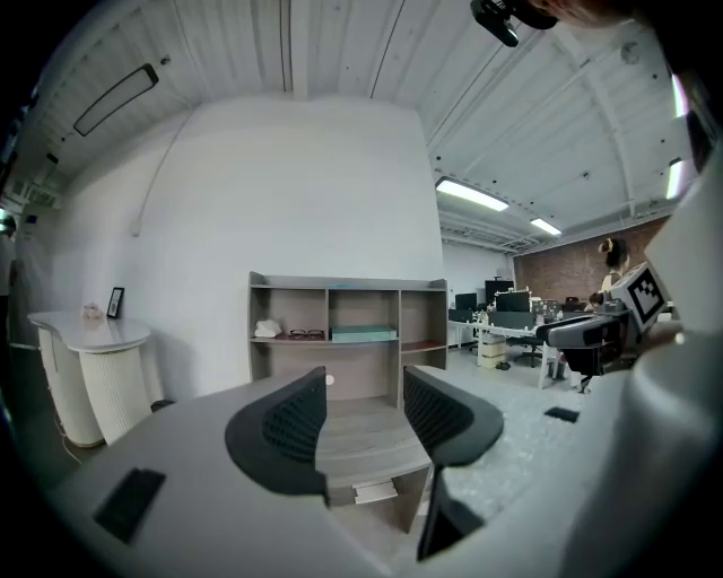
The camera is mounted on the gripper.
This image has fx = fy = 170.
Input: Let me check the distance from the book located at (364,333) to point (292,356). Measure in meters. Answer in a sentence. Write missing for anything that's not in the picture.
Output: Taking depth into account, the book located at (364,333) and point (292,356) are 0.37 m apart.
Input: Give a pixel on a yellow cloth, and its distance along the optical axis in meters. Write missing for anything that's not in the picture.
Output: missing
